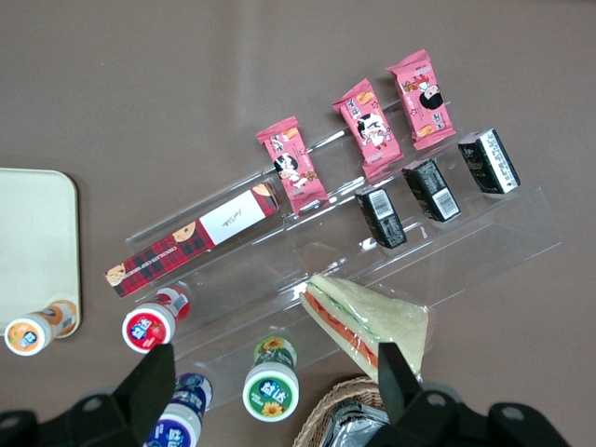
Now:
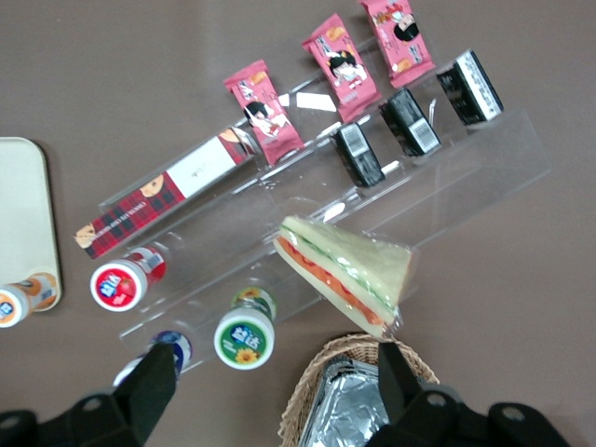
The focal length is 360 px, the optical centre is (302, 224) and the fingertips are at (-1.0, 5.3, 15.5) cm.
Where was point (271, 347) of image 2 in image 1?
[296, 402]
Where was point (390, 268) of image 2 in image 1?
[411, 333]
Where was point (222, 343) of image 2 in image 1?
[250, 396]
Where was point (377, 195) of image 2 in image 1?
[399, 255]
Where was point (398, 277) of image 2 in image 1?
[419, 342]
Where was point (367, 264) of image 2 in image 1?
[391, 329]
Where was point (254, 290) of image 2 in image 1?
[278, 339]
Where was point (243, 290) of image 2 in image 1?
[267, 338]
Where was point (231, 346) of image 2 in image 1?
[258, 400]
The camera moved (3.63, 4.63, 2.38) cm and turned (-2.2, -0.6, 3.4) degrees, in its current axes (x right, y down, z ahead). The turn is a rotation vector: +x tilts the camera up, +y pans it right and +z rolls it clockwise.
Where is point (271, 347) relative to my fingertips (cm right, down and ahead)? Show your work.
Same point in image 1: (296, 402)
Lens distortion: small
Corrected for the turn = (296, 402) rotated by (2.2, 0.6, -3.4) degrees = (310, 385)
Shift in x = 310 - 271 = 39 px
Pixels from centre = 310 - 302 = 8 px
Depth = (focal length · move right - pixels from centre · move ahead) / shift = (360 · 3.63 - 8 · 2.38) / 39 = (1306.8 - 19.04) / 39 = 1287.76 / 39 = 33.0 cm
Right of the camera = (x - centre x) · depth / focal length = (271 - 302) · 33.0 / 360 = -2.8 cm
Down from the camera = (y - centre y) · depth / focal length = (347 - 224) · 33.0 / 360 = 11.3 cm
Offset = (right, down, depth) - fingertips = (-2.8, 11.3, 33.0) - (-1.0, 5.3, 15.5) = (-1.8, 6.0, 17.5) cm
Between the fingers? no
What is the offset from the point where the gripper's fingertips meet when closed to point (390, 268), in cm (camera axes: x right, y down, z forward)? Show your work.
Same point in image 1: (411, 333)
Lens distortion: small
Corrected for the turn = (411, 333) rotated by (2.2, 0.6, -3.4) degrees = (420, 312)
Shift in y = 312 - 268 = 44 px
Pixels from centre = 312 - 224 = 88 px
Depth = (focal length · move down - pixels from centre · move ahead) / shift = (360 · 4.63 - 88 · 2.38) / 44 = (1666.8 - 209.44) / 44 = 1457.36 / 44 = 33.1 cm
Right of the camera = (x - centre x) · depth / focal length = (390 - 302) · 33.1 / 360 = 8.1 cm
Down from the camera = (y - centre y) · depth / focal length = (268 - 224) · 33.1 / 360 = 4.0 cm
Offset = (right, down, depth) - fingertips = (8.1, 4.0, 33.1) - (-1.0, 5.3, 15.5) = (9.1, -1.3, 17.6) cm
Between the fingers? no
